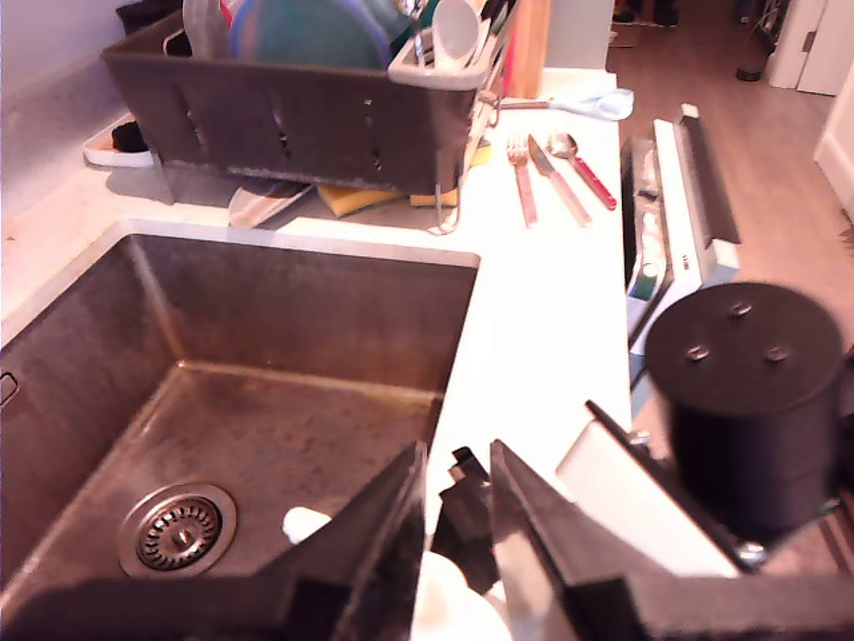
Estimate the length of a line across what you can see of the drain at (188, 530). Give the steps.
True size ~ 11.5 cm
Edge pixels: (120, 530), (235, 530)
Size in the image = 235 - 120 = 115 px
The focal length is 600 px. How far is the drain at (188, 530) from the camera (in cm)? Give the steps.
Distance = focal length * true size / size in the image = 600 * 11.5 / 115 = 60.0 cm
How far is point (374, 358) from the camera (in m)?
0.71
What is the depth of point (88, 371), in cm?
63.2
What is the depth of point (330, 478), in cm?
64.5
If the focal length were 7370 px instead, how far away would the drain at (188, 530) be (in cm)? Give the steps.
Distance = focal length * true size / size in the image = 7370 * 11.5 / 115 = 737.0 cm
